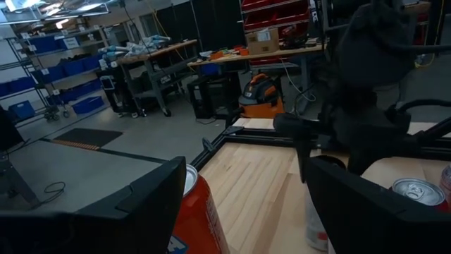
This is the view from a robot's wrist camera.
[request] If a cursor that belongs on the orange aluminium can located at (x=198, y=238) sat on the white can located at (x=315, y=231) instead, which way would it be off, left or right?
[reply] Right
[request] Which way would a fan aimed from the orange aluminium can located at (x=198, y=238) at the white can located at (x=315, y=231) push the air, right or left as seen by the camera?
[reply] Right
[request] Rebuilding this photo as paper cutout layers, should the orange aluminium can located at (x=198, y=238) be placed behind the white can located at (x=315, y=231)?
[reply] No
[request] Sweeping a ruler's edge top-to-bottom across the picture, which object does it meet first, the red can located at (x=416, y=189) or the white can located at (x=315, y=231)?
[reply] The red can
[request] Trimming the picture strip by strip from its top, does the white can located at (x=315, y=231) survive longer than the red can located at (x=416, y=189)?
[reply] Yes
